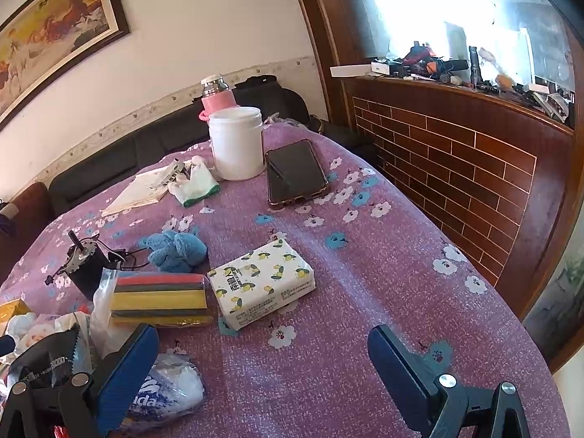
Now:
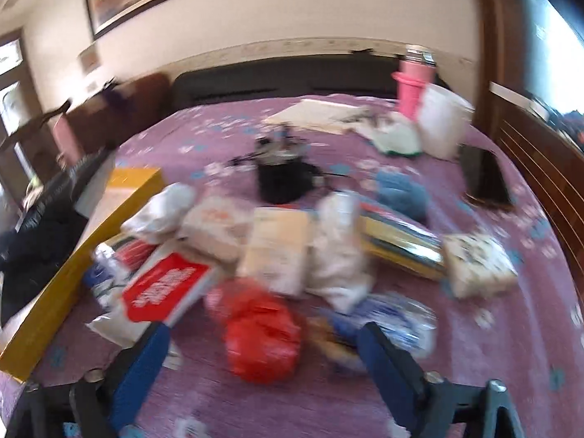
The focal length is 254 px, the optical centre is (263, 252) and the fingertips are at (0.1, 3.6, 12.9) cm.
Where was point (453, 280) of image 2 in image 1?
[223, 316]
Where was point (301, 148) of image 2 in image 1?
[90, 247]
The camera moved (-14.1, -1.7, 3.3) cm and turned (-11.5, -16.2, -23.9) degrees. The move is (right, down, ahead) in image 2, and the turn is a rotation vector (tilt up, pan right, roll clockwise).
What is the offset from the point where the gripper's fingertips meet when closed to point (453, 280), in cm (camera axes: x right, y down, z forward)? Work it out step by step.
Same point in image 1: (223, 316)
Lens distortion: too large to triangulate
Estimated depth ≈ 16.3 cm
Right of the camera ≈ 15.4 cm
Down from the camera ≈ 2.3 cm
From the fingertips = (right, down, depth) − fingertips = (15.4, 2.3, 16.3) − (0.1, 3.6, 12.9) = (15.3, -1.3, 3.4) cm
If I closed now, would that point be between the fingertips? no
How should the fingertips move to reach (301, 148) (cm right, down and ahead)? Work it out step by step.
Same point in image 1: (90, 247)
Lens distortion: too large to triangulate
Estimated depth ≈ 25.6 cm
Right of the camera ≈ 4.1 cm
Down from the camera ≈ -11.2 cm
From the fingertips = (right, down, depth) − fingertips = (4.1, -11.2, 25.6) − (0.1, 3.6, 12.9) = (4.0, -14.8, 12.7) cm
If I closed now, would that point be between the fingertips? no
